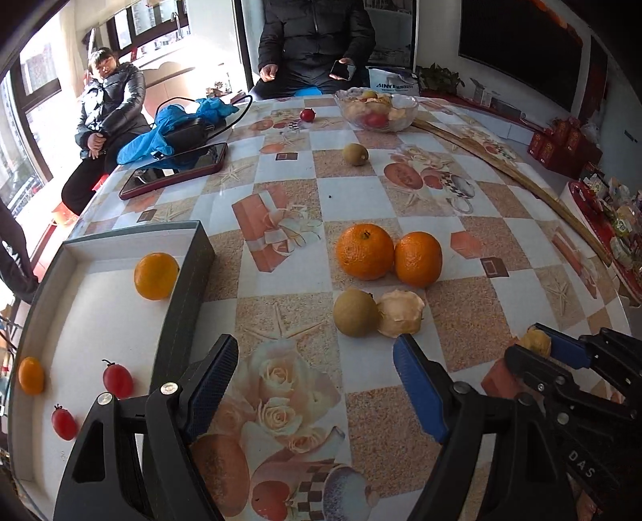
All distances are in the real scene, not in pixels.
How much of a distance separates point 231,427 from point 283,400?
34mm

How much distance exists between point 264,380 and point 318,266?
0.277ft

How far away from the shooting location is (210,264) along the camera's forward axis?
175 millimetres

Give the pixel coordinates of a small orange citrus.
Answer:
[31, 376]

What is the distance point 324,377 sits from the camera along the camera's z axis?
12.8 cm

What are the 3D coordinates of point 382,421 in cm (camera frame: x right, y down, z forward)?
(3.6, 7.9, 11.2)

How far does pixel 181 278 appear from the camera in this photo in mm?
131

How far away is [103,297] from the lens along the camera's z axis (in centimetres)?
16.1

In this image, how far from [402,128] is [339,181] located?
0.169m

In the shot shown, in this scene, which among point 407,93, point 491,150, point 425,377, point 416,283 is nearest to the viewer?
point 425,377

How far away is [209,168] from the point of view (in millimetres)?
254

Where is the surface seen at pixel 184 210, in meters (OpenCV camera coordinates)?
(-0.133, -0.064, 0.221)

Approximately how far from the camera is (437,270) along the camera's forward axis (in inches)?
5.61

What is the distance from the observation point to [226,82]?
0.878m

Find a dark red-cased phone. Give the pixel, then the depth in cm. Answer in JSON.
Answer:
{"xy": [177, 170], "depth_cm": 26.2}

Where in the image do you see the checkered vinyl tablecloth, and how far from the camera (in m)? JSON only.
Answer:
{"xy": [349, 200], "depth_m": 0.212}

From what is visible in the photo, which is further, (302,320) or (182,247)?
(182,247)

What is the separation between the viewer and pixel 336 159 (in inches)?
10.14

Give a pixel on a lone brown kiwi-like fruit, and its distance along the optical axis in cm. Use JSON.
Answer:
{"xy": [355, 154], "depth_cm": 23.2}

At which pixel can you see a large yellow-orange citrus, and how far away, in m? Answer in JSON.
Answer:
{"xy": [155, 275], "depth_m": 0.141}

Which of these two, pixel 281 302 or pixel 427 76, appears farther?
pixel 427 76

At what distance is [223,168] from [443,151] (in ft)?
0.951

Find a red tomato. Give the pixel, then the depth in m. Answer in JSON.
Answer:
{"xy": [308, 115], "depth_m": 0.324}
